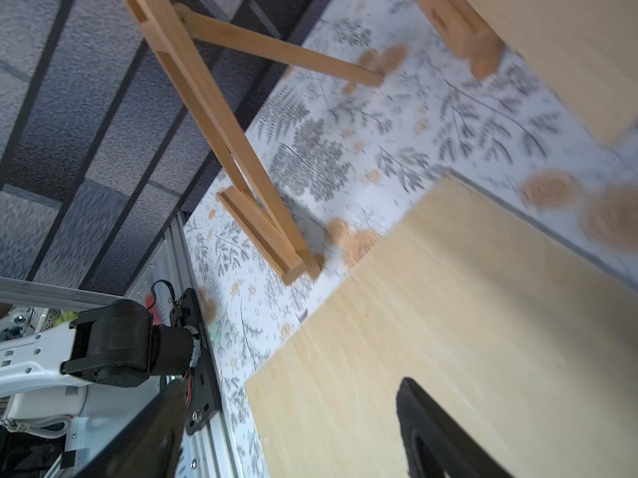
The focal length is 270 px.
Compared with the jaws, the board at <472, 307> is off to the right.
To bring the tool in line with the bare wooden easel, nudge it left.
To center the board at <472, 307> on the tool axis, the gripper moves 0.13 m to the right and 0.04 m down.
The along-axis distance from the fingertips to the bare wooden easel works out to 0.15 m.
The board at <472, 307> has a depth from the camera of 0.19 m.
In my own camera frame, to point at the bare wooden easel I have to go up.
